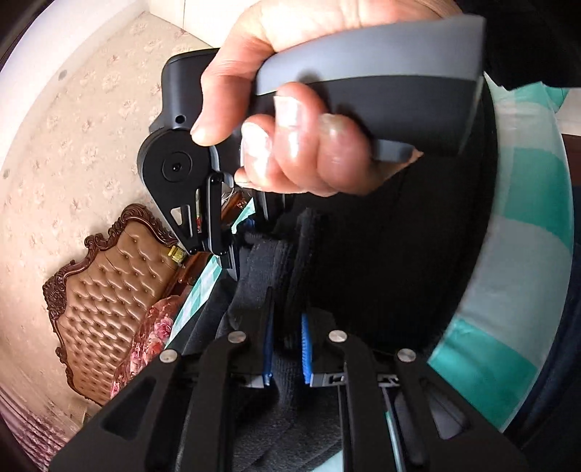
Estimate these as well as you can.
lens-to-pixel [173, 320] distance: 99.0 cm
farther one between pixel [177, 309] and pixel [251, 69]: pixel [177, 309]
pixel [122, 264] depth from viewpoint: 123.2 cm
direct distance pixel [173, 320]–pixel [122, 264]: 65.4 cm
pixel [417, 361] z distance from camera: 6.3 cm
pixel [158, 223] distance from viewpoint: 132.3 cm
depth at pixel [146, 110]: 118.6 cm
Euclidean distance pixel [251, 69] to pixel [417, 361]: 12.9 cm
